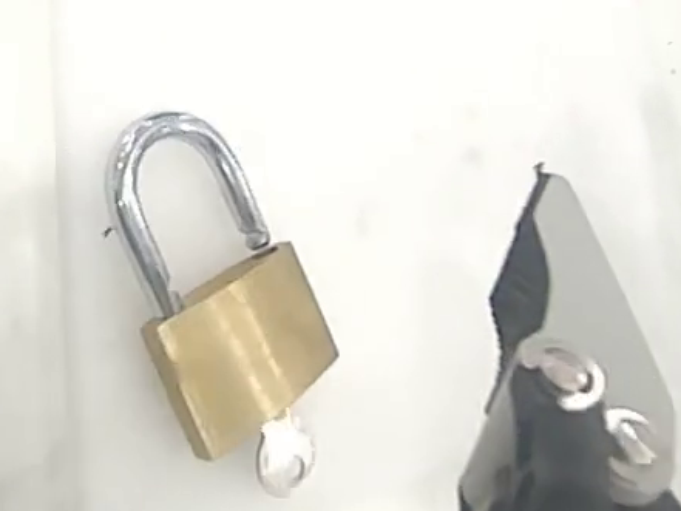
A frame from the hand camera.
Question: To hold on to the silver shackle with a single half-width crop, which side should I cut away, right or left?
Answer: right

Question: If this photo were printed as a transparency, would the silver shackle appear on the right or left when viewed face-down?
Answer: right

